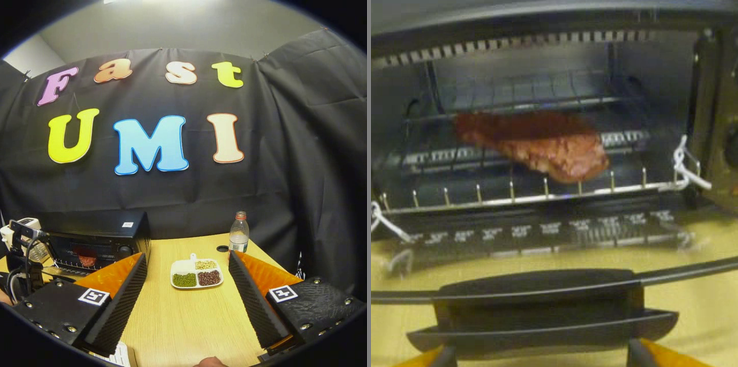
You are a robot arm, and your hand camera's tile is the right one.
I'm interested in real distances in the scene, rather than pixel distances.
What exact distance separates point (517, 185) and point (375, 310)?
17.8 cm

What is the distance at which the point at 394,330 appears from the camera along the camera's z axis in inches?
9.39

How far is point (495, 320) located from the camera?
0.486 ft

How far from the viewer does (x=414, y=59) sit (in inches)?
8.18

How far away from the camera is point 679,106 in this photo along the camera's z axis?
287 mm

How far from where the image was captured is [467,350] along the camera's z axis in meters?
0.14

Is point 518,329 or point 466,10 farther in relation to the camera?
point 466,10

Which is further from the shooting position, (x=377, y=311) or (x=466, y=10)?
(x=377, y=311)

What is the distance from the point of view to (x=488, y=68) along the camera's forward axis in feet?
1.66

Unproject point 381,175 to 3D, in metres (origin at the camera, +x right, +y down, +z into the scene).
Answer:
(-0.148, -0.009, 0.292)

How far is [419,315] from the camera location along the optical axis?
0.25 meters

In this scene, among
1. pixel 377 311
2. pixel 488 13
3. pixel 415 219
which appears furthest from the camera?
pixel 415 219

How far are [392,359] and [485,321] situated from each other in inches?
5.15

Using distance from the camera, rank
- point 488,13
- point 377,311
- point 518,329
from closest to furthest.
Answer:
point 518,329 → point 488,13 → point 377,311

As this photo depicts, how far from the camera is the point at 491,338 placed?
137mm

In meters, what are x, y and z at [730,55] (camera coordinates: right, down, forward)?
(0.123, -0.099, 0.221)

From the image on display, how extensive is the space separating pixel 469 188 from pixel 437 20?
186mm

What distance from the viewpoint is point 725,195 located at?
0.30 meters

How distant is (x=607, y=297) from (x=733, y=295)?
15.5 cm

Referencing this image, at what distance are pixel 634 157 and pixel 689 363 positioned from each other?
0.27 metres

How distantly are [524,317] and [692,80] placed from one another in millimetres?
217

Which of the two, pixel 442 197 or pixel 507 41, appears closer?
pixel 507 41

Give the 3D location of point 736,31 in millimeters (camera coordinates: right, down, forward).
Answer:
(126, -116, 210)
